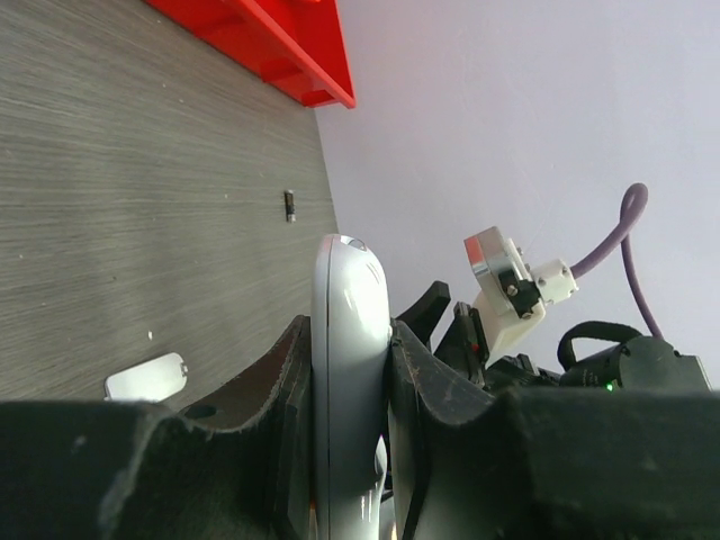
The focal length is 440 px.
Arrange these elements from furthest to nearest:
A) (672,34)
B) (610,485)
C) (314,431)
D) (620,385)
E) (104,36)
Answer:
(672,34)
(104,36)
(620,385)
(314,431)
(610,485)

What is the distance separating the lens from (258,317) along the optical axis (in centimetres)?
44.2

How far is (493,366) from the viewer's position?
291 mm

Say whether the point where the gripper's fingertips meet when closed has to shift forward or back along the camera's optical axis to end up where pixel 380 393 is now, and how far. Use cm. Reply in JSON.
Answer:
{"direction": "back", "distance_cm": 3.9}

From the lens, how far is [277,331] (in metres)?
0.476

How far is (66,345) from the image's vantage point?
23.0 cm

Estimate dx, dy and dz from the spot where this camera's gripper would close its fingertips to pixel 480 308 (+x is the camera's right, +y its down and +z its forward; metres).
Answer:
(0.081, 0.005, 0.136)

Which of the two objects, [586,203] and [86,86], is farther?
[586,203]

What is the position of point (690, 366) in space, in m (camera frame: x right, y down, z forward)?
(0.183, 0.052, 0.243)

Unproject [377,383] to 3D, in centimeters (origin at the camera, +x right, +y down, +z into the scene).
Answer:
(0.4, 2.7, 10.9)

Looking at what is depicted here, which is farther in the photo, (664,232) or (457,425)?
(664,232)

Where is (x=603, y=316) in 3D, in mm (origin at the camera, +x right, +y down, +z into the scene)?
(408, 75, 738)

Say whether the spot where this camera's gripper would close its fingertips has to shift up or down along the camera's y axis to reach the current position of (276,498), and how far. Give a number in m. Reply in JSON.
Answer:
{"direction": "down", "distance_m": 0.017}

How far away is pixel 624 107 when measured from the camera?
2.277 feet

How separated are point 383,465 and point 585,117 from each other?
756mm

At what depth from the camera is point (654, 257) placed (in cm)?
71.1

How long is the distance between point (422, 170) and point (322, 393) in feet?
2.326

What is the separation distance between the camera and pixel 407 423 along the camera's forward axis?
0.077 metres

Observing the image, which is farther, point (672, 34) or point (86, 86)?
point (672, 34)

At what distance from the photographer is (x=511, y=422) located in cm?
3.5

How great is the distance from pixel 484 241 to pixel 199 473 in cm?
23.9

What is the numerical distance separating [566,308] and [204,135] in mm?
631

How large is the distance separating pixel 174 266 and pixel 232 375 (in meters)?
0.109

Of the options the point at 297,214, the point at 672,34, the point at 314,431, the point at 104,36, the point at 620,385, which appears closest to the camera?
the point at 314,431

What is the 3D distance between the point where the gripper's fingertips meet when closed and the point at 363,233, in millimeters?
664

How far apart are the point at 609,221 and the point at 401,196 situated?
0.347 m

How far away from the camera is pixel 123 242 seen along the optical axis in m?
0.282
